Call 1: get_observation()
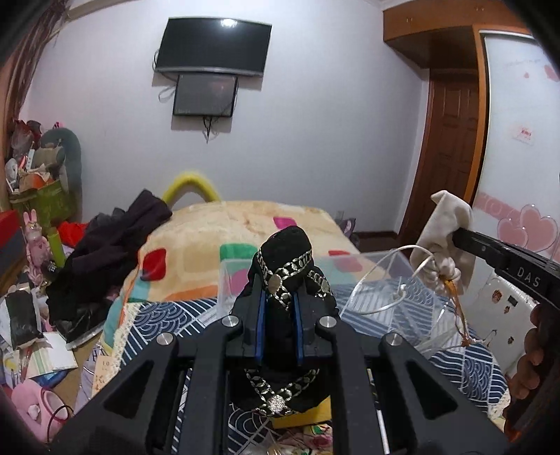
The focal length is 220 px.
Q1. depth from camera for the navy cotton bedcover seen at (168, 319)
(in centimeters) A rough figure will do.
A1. 23

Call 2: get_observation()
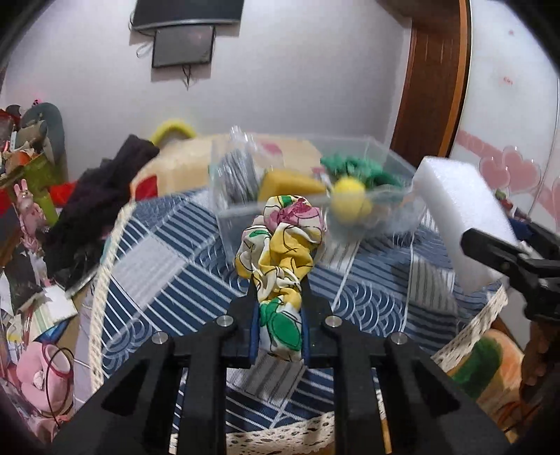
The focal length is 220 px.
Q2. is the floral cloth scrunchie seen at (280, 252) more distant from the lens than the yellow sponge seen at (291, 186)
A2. nope

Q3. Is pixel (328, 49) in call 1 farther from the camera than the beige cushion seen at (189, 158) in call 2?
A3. yep

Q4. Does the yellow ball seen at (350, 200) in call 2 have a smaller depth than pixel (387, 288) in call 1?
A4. yep

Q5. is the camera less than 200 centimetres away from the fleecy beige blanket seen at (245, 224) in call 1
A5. yep

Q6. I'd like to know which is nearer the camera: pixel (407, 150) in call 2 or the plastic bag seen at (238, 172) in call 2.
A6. plastic bag seen at (238, 172) in call 2

